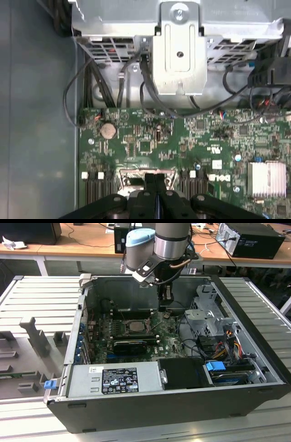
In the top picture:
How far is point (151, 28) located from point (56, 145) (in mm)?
148

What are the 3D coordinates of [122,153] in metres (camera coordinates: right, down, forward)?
(-0.030, 0.056, 0.240)

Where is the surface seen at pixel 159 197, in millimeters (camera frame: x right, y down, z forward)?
(9, 54, 112)

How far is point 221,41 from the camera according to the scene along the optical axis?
175 millimetres

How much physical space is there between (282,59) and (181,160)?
15.7cm

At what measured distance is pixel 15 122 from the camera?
0.399 feet

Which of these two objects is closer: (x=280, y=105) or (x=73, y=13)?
(x=73, y=13)

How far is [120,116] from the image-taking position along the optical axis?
241 millimetres

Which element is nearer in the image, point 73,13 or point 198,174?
point 73,13

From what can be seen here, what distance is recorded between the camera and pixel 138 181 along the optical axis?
0.780 ft

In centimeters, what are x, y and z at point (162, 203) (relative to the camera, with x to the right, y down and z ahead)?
(1.1, 5.3, 10.4)

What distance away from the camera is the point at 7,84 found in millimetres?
114

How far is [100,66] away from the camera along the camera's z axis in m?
0.25

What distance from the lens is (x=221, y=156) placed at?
0.788 feet

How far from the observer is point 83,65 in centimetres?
22.4

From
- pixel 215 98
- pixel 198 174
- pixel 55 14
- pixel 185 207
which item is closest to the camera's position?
pixel 185 207

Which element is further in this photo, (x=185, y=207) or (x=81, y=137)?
(x=81, y=137)

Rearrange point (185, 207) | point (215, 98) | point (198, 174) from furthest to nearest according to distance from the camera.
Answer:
point (215, 98), point (198, 174), point (185, 207)

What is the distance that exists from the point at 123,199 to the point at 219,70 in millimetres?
225

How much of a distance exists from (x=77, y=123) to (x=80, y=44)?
0.10m

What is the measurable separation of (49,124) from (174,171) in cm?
16.2

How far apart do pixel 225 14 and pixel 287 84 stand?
0.09m

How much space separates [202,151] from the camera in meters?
0.24
